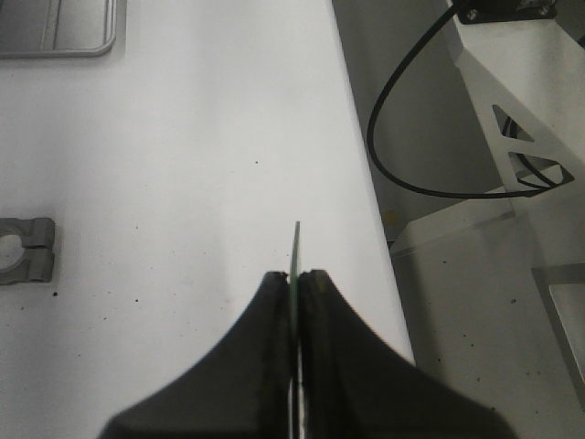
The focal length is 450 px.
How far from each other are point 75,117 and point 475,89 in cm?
34.2

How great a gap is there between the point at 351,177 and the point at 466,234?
1.230 feet

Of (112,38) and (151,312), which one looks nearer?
(151,312)

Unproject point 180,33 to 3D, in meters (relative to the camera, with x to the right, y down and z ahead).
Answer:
(-0.091, -0.134, 0.365)

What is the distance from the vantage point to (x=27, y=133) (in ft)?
1.029

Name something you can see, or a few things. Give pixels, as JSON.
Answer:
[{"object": "board", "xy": [297, 241]}]

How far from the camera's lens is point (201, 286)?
11.13 inches

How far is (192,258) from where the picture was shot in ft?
0.950

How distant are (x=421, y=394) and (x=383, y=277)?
0.779ft

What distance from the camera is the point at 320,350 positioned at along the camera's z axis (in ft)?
0.279

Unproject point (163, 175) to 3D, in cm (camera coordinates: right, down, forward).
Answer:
(-9.0, -1.7, 31.2)

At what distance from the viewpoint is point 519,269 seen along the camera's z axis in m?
0.550

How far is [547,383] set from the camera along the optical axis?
51.4cm

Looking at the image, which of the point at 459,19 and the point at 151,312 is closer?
the point at 151,312

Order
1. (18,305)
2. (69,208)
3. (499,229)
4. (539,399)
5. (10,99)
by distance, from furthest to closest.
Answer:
(499,229) > (539,399) > (10,99) > (69,208) > (18,305)

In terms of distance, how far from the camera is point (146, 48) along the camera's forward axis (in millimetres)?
355

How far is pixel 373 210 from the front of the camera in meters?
0.317
